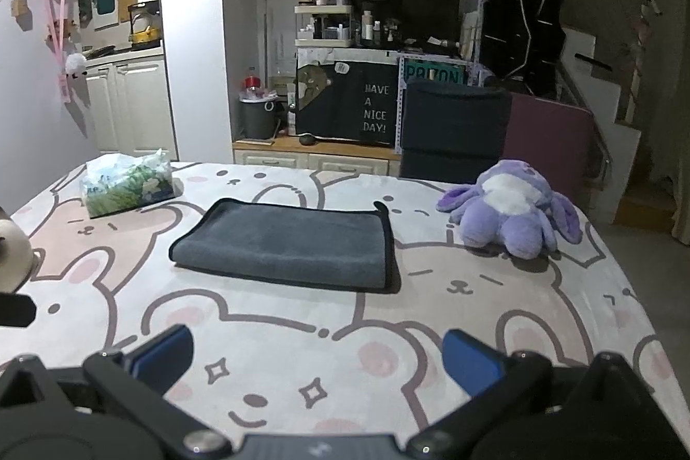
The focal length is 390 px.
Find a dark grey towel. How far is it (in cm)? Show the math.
Location: (264, 242)
Opposite edges: (175, 241), (393, 247)
Size in the image = √((393 − 175)² + (247 − 241)²) = 218 px
True size ≈ 31.0 cm
Distance from the camera = focal length × true size ÷ size in the image = 390 × 31.0 ÷ 218 = 55.5 cm
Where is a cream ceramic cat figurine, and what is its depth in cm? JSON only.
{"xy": [0, 239], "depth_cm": 43.5}
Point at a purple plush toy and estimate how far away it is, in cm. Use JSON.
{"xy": [509, 206], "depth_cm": 52.8}
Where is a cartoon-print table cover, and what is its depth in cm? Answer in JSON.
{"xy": [285, 359], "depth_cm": 39.3}
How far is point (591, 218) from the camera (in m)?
2.100
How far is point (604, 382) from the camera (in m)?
0.070
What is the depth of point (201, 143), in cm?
244.1
